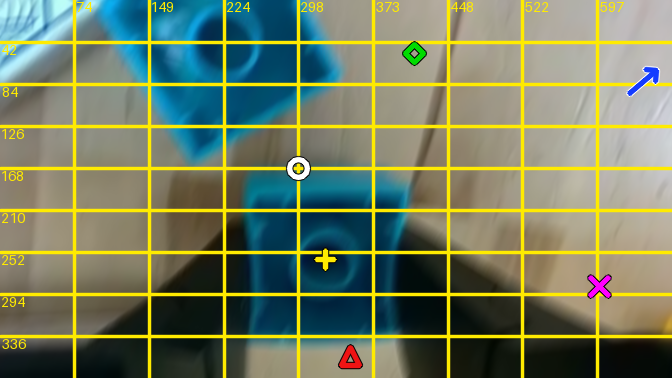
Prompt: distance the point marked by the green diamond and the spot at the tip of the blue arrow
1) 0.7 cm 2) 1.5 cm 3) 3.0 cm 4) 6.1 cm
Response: 4) 6.1 cm

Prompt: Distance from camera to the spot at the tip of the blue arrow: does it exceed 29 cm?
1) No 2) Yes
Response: 1) No

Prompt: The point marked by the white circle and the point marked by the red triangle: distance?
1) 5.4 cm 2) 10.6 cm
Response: 1) 5.4 cm

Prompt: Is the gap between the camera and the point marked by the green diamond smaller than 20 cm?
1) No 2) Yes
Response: 2) Yes

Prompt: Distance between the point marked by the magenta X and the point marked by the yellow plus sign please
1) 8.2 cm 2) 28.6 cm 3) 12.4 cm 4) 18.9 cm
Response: 1) 8.2 cm

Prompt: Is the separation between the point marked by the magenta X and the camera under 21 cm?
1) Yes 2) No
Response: 1) Yes

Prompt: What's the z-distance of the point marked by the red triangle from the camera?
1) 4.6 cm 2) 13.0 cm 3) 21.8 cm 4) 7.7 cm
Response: 2) 13.0 cm

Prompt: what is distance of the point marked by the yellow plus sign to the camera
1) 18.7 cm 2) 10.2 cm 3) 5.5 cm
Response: 2) 10.2 cm

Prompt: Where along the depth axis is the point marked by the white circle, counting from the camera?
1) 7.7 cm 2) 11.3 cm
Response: 2) 11.3 cm

